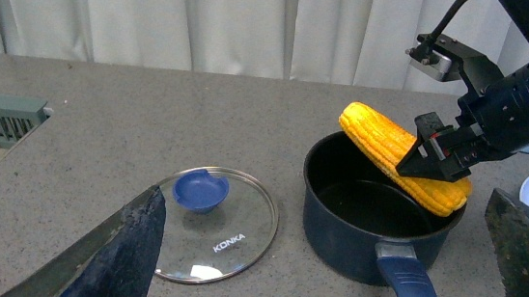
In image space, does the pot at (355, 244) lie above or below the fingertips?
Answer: Below.
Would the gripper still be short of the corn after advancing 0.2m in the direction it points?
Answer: Yes.
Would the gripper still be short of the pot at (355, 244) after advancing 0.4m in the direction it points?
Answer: No.
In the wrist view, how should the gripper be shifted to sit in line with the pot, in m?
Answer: Right: 0.053m and down: 0.204m.
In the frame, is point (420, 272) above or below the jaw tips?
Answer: Below.
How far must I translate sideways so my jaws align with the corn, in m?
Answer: Right: 0.082m.
